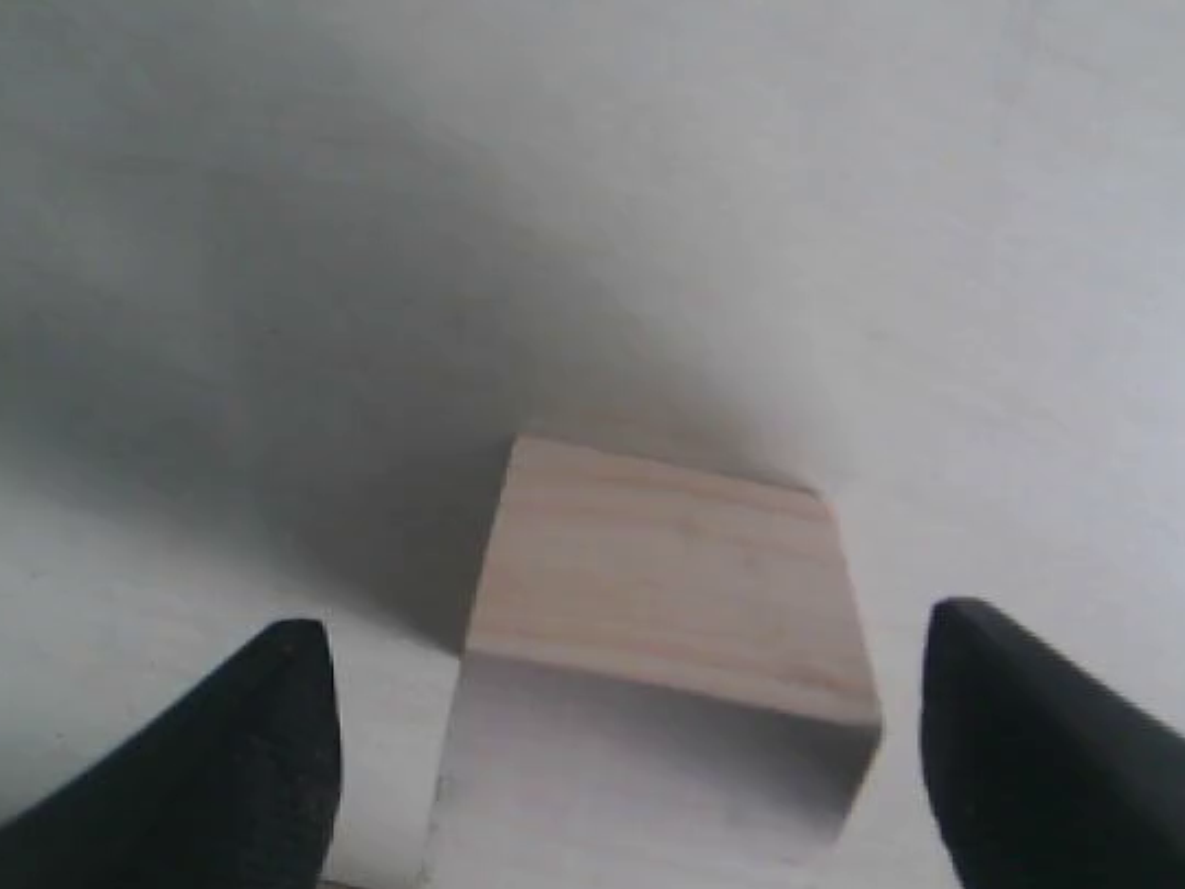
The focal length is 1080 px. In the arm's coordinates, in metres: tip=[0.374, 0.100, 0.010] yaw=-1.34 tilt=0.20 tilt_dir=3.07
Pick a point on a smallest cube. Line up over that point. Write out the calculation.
Smallest cube: pixel (670, 576)
Spot straight below the gripper: (625, 694)
Gap right in the picture ≈ 0.004 m
Gap up in the picture ≈ 0.013 m
Picture right, in the arm's axes = (cos(yaw), sin(yaw)) = (cos(-1.34), sin(-1.34)) = (0.229, -0.973)
Picture up, in the arm's axes = (-sin(yaw), cos(yaw)) = (0.973, 0.229)
Move = gap right * picture right + gap up * picture up = 0.004 * (0.229, -0.973) + 0.013 * (0.973, 0.229) = (0.014, -0.001) m
Goal = tip + move = (0.374, 0.100) + (0.014, -0.001) = (0.388, 0.099) m
Distance to move = sqrt(0.014^2 + (-0.001)^2) = 0.014 m
Lined up already (within 0.02 m)? 0.014 < 0.02, so yes
